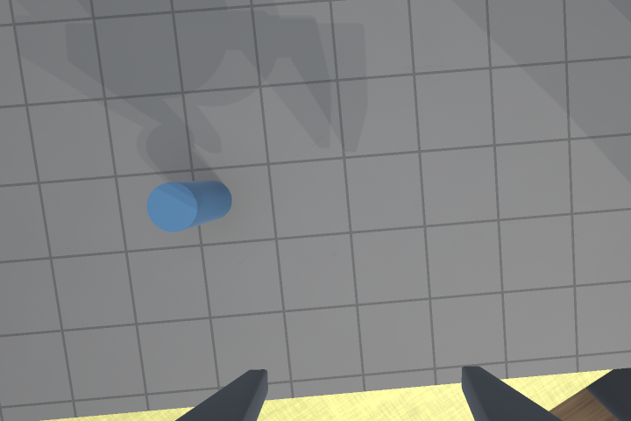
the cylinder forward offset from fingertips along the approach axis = 0.082 metres
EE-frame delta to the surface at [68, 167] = Left by 0.183 metres / up by 0.064 metres / forward by 0.137 metres
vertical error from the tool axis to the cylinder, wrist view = Up by 0.047 metres
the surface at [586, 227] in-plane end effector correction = Right by 0.144 metres / up by 0.025 metres
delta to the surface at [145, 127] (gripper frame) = Left by 0.135 metres / up by 0.088 metres / forward by 0.138 metres
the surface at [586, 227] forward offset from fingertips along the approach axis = 0.136 metres
